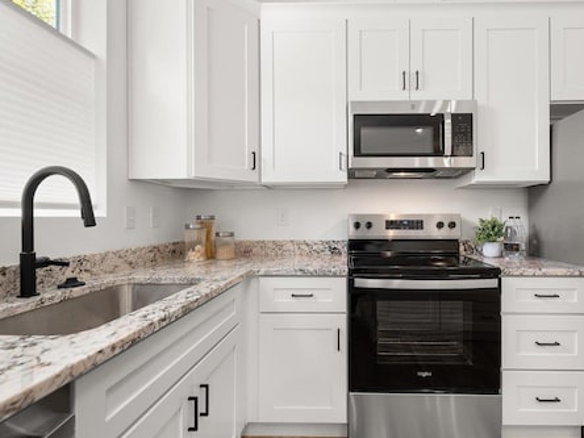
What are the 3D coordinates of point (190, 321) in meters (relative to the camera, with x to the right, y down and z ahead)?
(-0.33, 0.34, 1.35)

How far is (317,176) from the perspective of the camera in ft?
7.55

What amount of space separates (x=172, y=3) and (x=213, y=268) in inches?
55.0

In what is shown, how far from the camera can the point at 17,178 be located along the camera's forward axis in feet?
5.11

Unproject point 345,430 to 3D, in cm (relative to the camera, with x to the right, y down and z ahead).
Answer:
(29, 112, 207)

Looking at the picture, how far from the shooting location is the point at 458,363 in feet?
6.16

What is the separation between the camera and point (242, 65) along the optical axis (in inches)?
89.1

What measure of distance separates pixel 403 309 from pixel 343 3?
1741 mm

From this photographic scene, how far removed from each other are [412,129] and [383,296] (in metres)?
0.96

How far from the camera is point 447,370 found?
6.16 ft

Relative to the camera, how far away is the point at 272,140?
7.67 feet

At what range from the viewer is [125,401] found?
0.98 m

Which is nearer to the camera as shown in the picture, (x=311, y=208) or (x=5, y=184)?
(x=5, y=184)

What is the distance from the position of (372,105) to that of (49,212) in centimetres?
164

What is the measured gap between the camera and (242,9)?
7.38 ft

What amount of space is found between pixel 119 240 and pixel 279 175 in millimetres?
907

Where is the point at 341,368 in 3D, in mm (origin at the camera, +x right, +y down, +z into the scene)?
(263, 773, 2006)

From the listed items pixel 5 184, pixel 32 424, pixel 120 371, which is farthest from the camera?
pixel 5 184

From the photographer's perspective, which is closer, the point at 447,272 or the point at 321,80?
the point at 447,272

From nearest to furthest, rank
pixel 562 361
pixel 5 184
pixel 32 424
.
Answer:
pixel 32 424, pixel 5 184, pixel 562 361

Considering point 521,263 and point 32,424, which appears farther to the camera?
point 521,263

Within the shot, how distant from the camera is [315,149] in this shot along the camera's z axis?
2.30 m

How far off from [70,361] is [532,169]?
233 centimetres
